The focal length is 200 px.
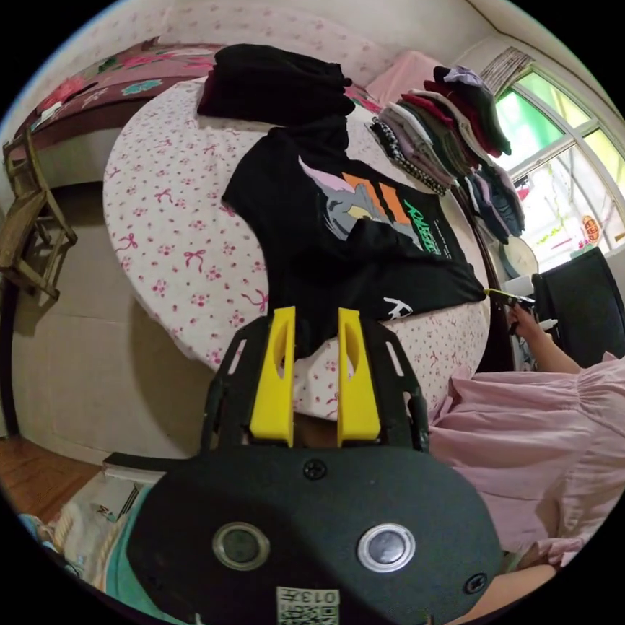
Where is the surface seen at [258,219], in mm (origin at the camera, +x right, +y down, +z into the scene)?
(-73, -125, 251)

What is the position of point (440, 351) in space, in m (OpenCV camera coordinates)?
(0.260, 0.080, 0.359)

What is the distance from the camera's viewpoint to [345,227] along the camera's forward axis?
1.050 ft

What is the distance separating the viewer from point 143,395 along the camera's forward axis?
2.256 feet

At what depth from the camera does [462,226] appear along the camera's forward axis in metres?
0.69

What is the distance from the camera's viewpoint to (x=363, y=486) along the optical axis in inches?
1.62

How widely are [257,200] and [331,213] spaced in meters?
0.12

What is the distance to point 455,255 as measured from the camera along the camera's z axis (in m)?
0.53

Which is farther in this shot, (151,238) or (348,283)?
(348,283)

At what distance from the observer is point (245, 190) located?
9.95 inches

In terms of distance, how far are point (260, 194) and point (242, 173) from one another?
0.168 feet

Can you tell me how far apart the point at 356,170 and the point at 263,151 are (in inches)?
8.62

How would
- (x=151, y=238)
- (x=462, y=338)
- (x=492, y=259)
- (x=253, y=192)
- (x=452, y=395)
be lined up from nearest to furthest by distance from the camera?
(x=151, y=238) → (x=253, y=192) → (x=452, y=395) → (x=462, y=338) → (x=492, y=259)

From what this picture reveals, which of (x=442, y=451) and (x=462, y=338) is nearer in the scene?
(x=442, y=451)

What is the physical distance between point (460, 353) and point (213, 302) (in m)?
0.51

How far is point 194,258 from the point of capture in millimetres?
206

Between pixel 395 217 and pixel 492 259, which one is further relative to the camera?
pixel 492 259

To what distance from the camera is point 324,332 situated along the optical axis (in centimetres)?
24.7

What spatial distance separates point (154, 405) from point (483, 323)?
134.4 centimetres

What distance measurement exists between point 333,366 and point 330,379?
17mm

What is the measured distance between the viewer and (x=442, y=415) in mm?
300

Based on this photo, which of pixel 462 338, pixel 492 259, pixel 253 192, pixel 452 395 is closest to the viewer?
pixel 253 192

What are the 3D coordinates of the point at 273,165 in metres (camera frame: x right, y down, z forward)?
(-0.067, -0.246, 0.286)
